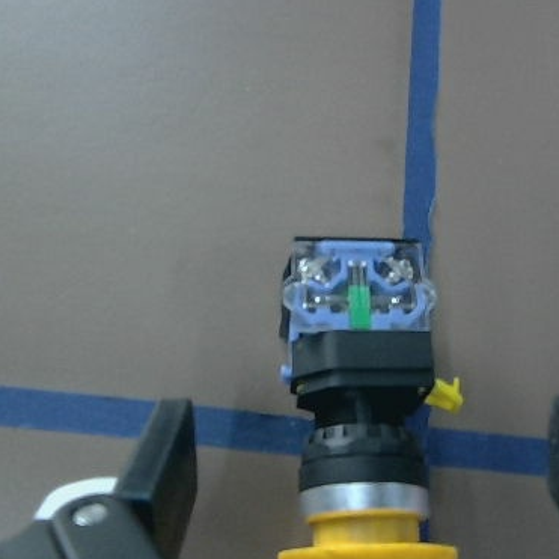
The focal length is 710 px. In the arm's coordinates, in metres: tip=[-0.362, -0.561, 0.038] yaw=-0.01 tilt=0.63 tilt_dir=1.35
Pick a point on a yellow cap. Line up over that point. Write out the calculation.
Yellow cap: pixel (366, 546)
Spot straight below the gripper: (371, 429)
Error right in the picture ≈ -0.002 m
Error up in the picture ≈ -0.024 m
Picture right, in the arm's axes = (cos(yaw), sin(yaw)) = (cos(-0.01), sin(-0.01)) = (1.000, -0.010)
Picture up, in the arm's axes = (-sin(yaw), cos(yaw)) = (0.010, 1.000)
Move = error right × picture right + error up × picture up = -0.002 × (1.000, -0.010) + (-0.024) × (0.010, 1.000) = (-0.002, -0.024) m
New position = tip + move = (-0.362, -0.561) + (-0.002, -0.024) = (-0.364, -0.585) m
Length of the move = √((-0.002)² + (-0.024)²) = 0.024 m
Lined up before the move (within 0.02 m)? 0.024 ≥ 0.02, so no
